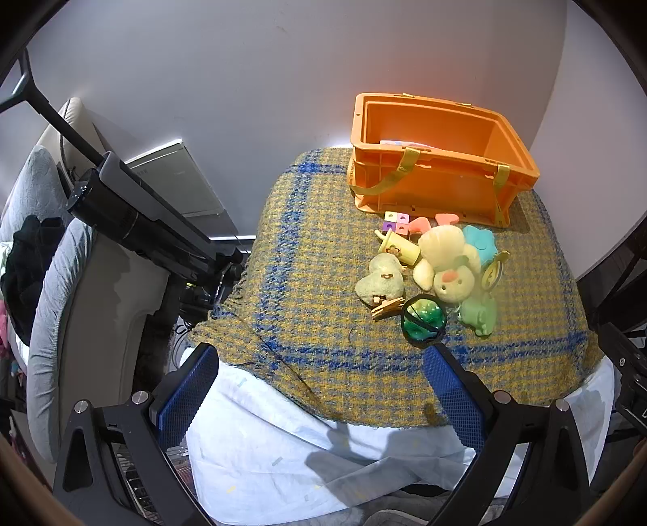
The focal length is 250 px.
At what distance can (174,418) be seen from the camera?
6.4 centimetres

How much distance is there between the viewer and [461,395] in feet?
0.23

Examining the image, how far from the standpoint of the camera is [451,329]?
0.29 metres

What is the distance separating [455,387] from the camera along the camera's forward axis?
7.6 cm

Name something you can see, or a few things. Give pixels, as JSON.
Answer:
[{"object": "black ring", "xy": [423, 320]}, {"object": "orange crate", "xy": [441, 184]}, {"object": "yellow plush duck", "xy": [449, 271]}, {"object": "small chick", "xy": [382, 281]}, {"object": "white sheet", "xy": [303, 453]}, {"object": "green frog toy", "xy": [479, 314]}]

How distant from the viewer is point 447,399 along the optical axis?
0.265ft

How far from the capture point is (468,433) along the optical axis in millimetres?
59

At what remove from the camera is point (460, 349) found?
276mm

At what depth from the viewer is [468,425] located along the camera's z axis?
0.06 meters
